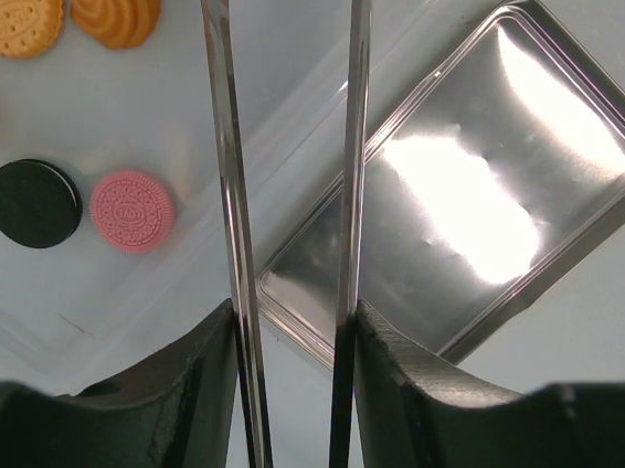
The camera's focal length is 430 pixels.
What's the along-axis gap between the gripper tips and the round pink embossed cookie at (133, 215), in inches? 3.2 inches
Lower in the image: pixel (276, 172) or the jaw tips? the jaw tips
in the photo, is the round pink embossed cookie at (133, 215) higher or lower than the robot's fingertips higher
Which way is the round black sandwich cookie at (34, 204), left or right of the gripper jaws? left
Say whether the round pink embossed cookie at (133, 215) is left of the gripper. yes
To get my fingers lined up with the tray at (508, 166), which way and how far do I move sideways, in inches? 4.2 inches right
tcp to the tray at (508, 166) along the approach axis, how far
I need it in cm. 8.9 centimetres
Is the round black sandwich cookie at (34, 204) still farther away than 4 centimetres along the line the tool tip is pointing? yes
